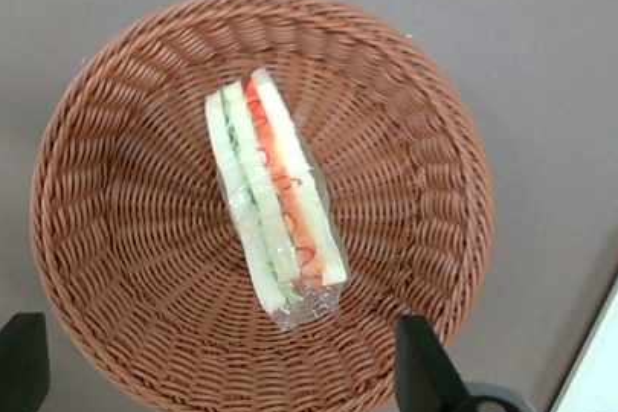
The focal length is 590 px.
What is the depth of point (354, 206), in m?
0.41
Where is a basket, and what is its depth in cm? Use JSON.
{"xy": [128, 249], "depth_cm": 42.1}
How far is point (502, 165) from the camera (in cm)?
42.1
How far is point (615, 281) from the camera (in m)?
0.43
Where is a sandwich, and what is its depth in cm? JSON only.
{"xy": [273, 203], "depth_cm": 32.0}
